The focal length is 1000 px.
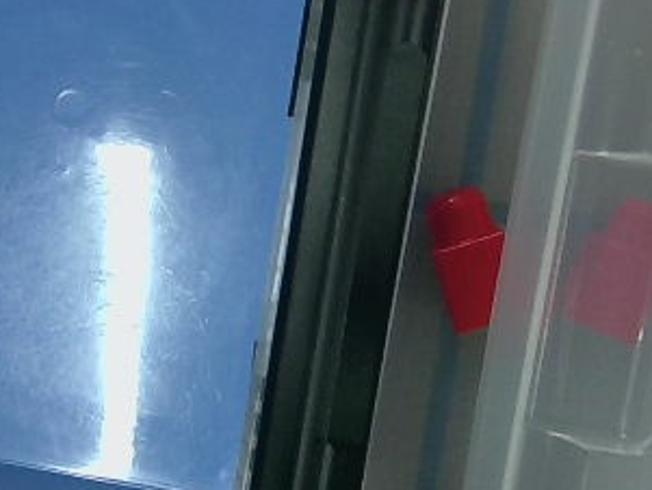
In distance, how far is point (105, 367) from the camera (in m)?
0.466

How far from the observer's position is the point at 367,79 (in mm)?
273

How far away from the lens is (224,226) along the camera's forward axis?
0.456 metres

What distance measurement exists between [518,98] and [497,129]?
16mm

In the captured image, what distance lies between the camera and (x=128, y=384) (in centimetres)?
46.7

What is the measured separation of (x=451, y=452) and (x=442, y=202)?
121mm

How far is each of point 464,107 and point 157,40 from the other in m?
0.139

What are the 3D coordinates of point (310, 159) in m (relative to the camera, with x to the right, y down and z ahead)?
(-0.004, -0.023, 0.276)

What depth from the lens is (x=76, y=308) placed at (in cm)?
46.2

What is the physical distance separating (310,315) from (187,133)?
0.191m

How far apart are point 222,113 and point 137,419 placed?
0.485 feet

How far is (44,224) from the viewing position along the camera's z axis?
1.500 ft

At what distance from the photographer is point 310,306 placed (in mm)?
282

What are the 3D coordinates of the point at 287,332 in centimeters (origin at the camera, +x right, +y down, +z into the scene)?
(-1.1, 2.5, 28.3)

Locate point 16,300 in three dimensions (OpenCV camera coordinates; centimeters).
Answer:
(-14.4, 2.6, 46.2)

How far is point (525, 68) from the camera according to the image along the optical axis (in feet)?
1.445

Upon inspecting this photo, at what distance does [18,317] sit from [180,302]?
0.077 meters

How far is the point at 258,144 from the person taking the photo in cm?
45.0
